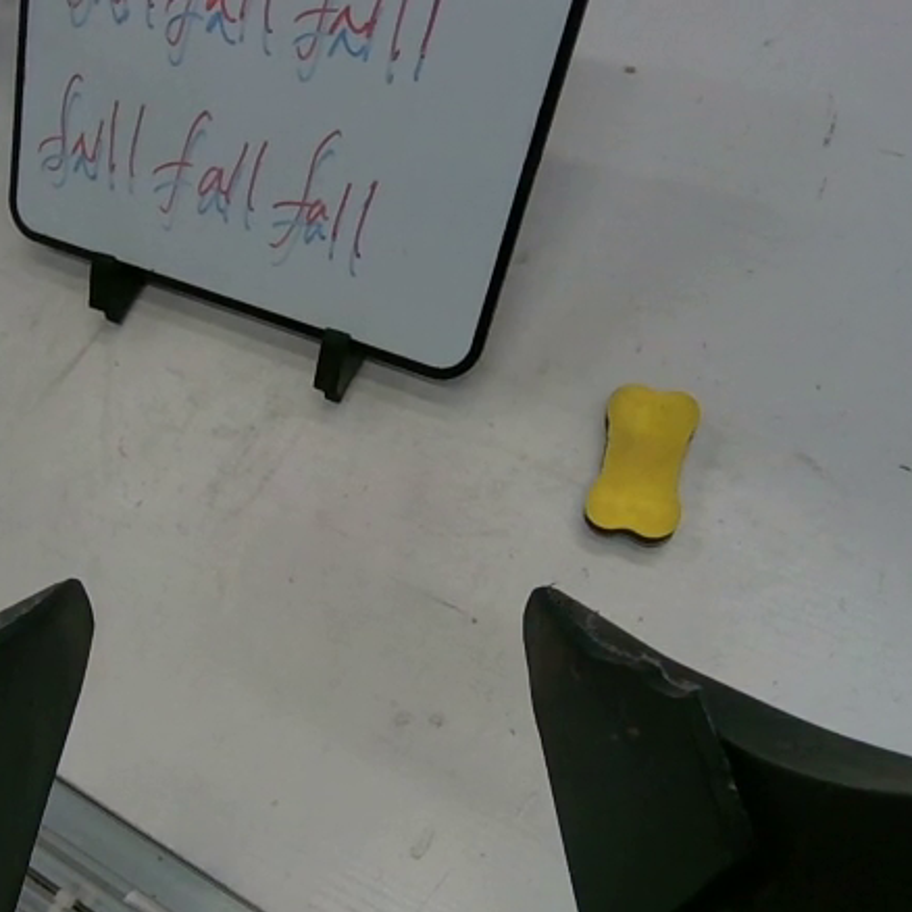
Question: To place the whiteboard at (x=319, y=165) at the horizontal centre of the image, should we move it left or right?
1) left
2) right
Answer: 2)

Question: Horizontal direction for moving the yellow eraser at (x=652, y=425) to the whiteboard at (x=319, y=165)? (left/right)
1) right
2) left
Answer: 2)

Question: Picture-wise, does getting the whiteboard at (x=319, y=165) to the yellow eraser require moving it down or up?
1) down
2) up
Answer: 1)

